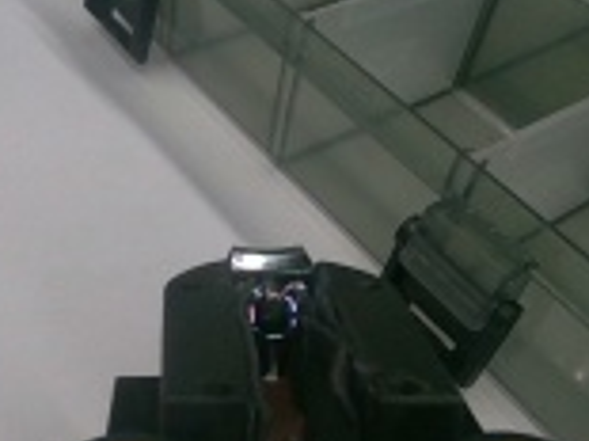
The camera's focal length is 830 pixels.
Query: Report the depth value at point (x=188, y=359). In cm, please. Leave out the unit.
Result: 8.1
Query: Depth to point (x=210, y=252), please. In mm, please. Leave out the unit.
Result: 183
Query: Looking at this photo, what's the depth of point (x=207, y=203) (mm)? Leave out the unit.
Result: 193
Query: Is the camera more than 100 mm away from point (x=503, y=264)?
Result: Yes.
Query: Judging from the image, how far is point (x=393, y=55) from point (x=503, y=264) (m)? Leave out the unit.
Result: 0.076
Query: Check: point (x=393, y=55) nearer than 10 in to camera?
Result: Yes.
